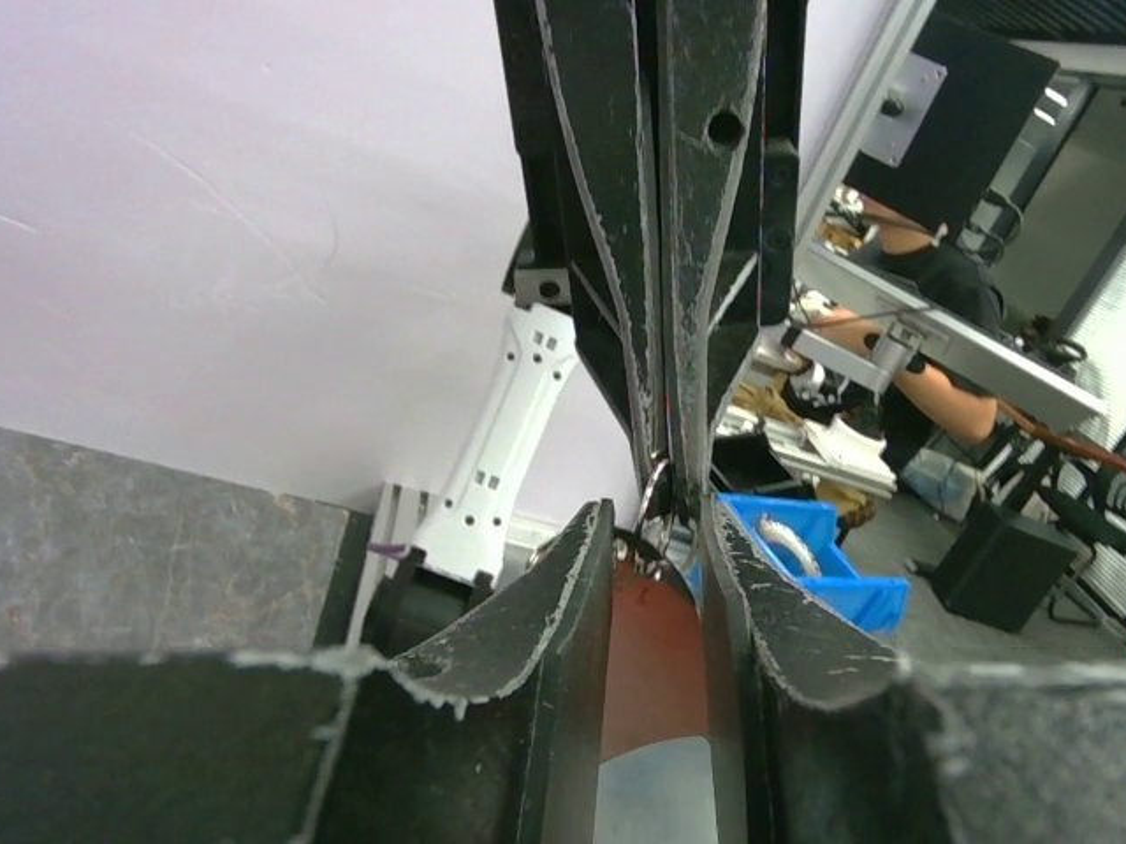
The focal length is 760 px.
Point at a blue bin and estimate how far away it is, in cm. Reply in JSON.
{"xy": [868, 598], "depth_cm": 87.2}
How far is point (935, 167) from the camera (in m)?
0.865
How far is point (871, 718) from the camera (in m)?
0.041
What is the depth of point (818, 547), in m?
0.985
